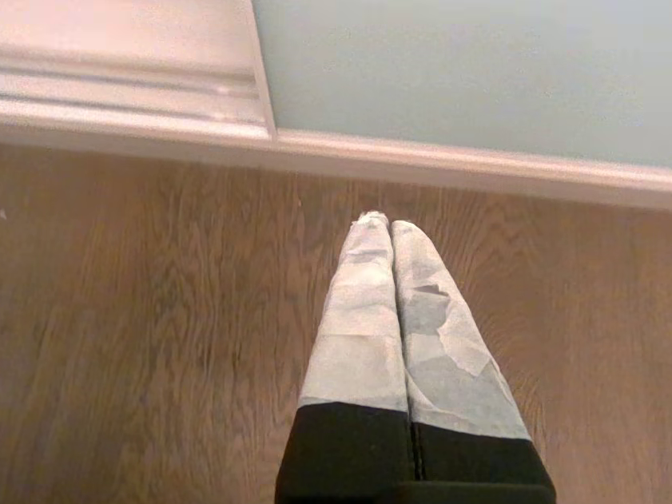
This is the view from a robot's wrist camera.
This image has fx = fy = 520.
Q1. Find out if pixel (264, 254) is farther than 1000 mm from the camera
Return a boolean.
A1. False

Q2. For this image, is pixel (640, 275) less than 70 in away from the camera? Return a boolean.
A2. True

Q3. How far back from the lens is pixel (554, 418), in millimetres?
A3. Roughly 656 mm

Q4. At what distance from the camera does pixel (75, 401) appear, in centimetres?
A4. Roughly 64.4 cm

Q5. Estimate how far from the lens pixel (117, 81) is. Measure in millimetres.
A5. Roughly 698 mm

